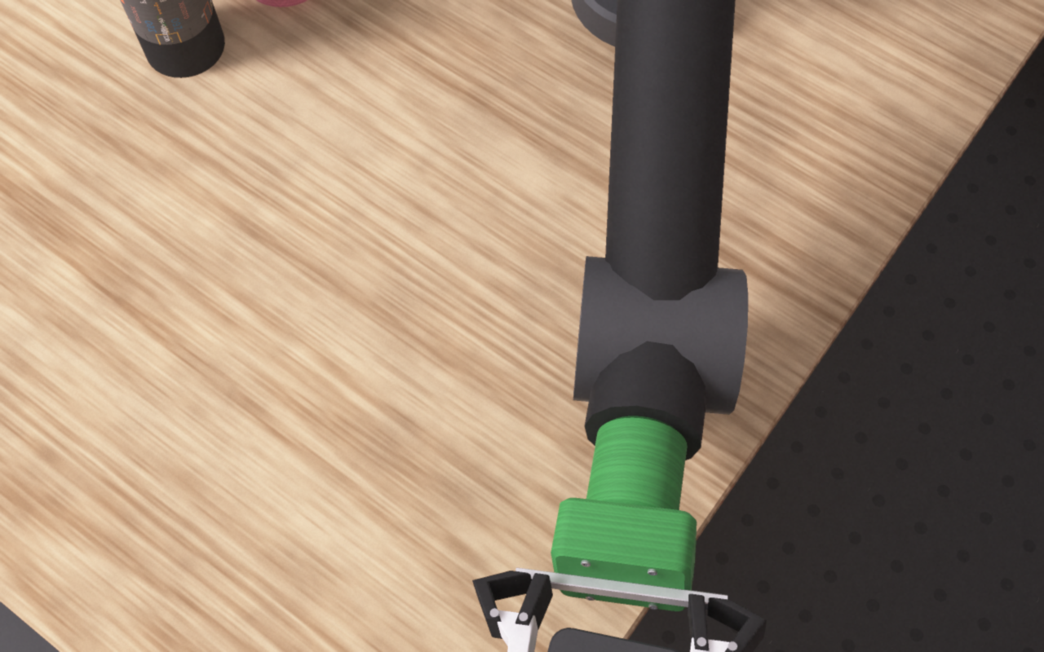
The actual distance between point x=649, y=247 and point x=587, y=346 is close to 2.6 in.
The distance of point x=249, y=574 from point x=462, y=311 is about 8.7 in.
The z-distance from the camera to point x=462, y=311 is 32.8 in.
